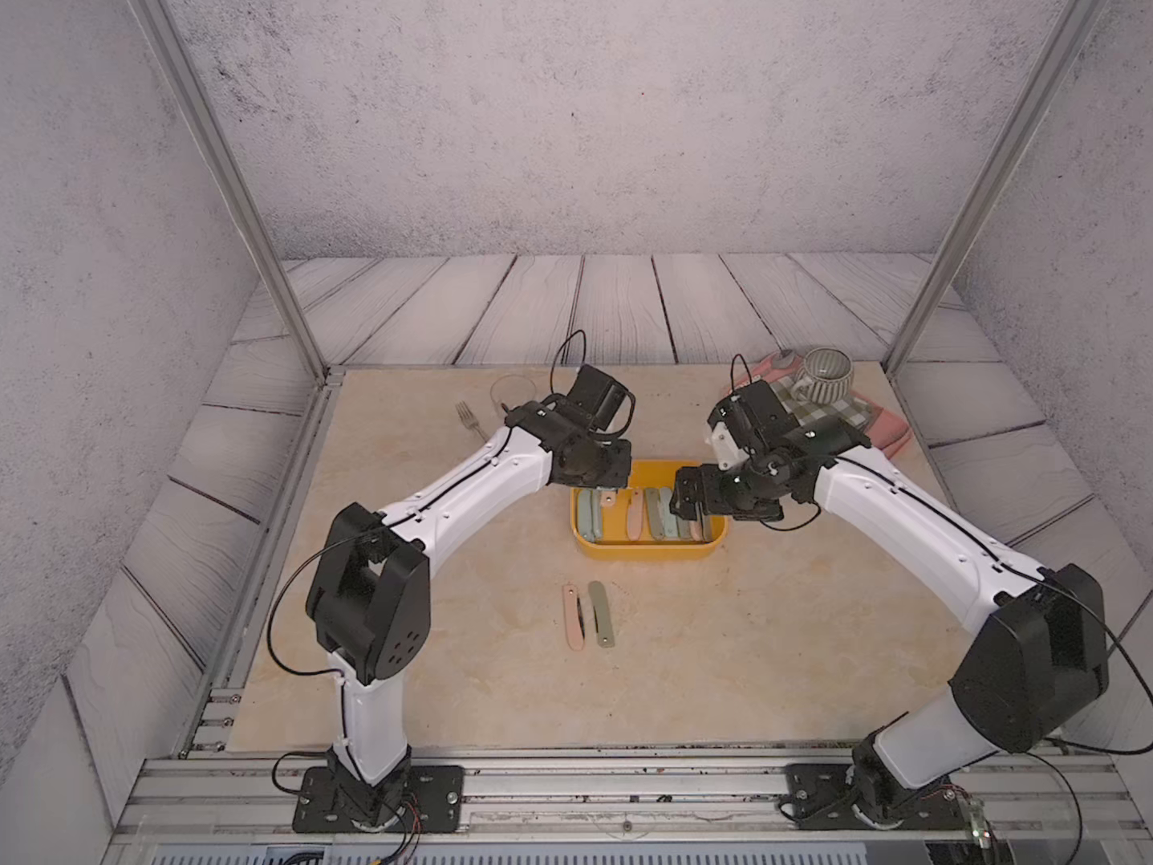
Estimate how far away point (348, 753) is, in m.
0.604
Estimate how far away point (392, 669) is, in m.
0.510
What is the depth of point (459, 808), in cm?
73.8
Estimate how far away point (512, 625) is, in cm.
89.3
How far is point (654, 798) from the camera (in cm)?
75.7
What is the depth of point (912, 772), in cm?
61.1
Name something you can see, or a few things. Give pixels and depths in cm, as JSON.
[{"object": "olive green folding knife", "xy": [598, 600], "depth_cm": 91.9}, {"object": "aluminium front rail", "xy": [508, 797], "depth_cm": 75.9}]
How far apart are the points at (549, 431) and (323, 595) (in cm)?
25.8
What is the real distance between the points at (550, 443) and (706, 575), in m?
0.459
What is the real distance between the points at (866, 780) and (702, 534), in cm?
39.1
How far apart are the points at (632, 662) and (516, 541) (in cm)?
25.9
